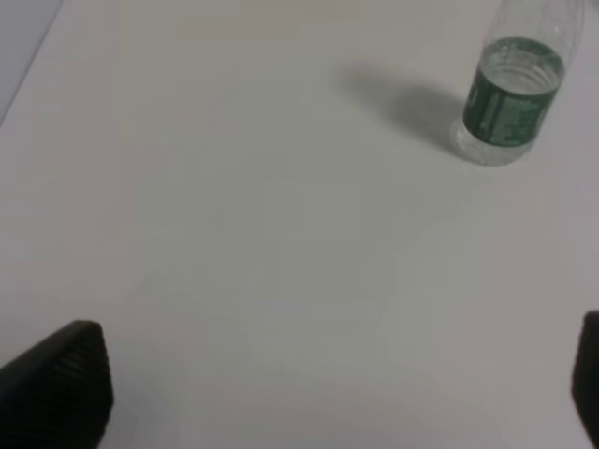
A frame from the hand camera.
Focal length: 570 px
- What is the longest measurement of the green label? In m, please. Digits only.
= 0.081
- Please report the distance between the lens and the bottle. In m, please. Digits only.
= 0.379
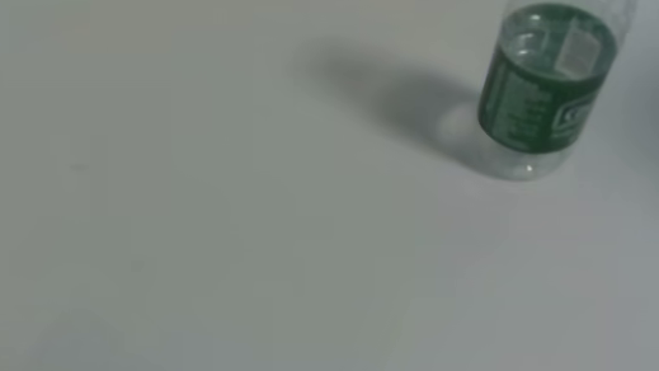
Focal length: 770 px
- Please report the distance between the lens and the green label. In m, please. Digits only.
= 0.381
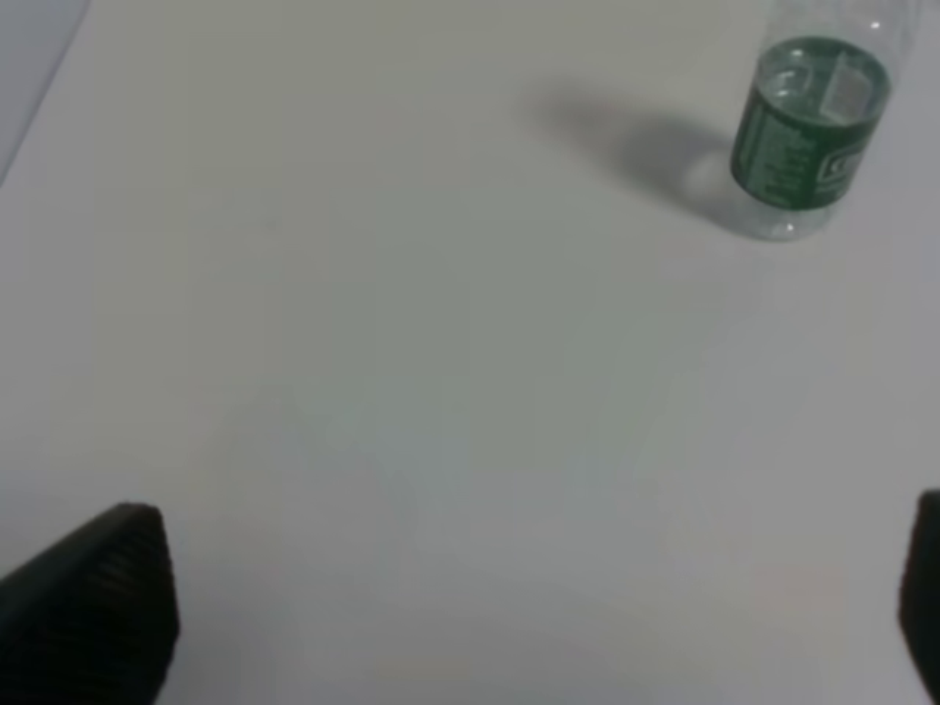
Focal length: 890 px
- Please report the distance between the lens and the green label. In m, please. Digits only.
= 0.381
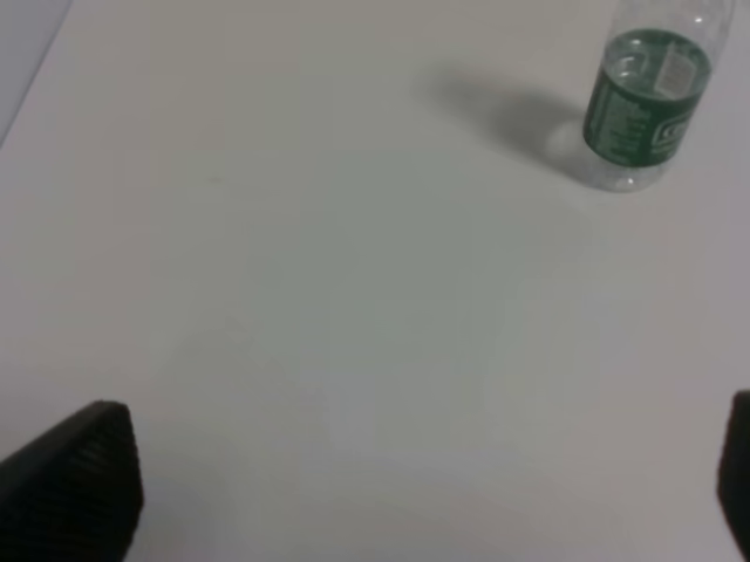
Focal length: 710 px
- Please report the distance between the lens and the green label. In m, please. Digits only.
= 0.381
